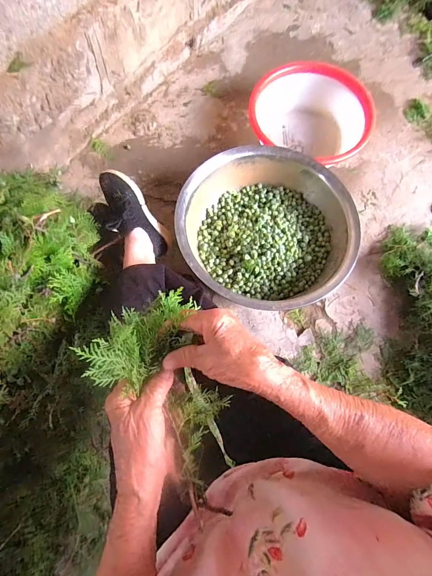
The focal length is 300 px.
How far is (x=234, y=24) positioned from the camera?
1.108 meters

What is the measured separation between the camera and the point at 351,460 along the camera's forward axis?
0.957 feet

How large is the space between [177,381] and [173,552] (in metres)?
0.195

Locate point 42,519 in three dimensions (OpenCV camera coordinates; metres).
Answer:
(-0.369, 0.494, 0.638)

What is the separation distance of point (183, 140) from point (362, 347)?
0.829 metres

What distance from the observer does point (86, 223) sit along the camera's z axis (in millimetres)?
705

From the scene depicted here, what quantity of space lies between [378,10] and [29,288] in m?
1.583

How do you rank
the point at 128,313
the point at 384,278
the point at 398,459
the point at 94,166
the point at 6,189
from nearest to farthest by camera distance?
1. the point at 398,459
2. the point at 128,313
3. the point at 6,189
4. the point at 384,278
5. the point at 94,166

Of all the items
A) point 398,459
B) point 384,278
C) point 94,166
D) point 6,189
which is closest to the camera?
point 398,459

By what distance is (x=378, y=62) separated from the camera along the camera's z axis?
1.097m

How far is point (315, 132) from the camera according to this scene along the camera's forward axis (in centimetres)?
99.3

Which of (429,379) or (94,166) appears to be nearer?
(429,379)

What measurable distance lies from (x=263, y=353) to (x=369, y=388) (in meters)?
0.609

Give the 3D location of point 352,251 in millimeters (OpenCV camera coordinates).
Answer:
(341, -91, 747)

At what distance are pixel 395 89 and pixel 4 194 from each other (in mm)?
1298

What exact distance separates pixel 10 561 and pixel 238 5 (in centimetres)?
174.5

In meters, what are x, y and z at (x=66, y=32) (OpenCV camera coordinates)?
(-0.378, -0.645, 0.754)

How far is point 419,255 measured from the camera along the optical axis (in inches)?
32.28

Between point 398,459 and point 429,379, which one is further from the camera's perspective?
point 429,379

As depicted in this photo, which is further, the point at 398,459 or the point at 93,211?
the point at 93,211

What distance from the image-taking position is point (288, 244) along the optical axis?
0.802 metres

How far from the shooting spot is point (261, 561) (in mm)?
239

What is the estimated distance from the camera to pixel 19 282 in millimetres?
616
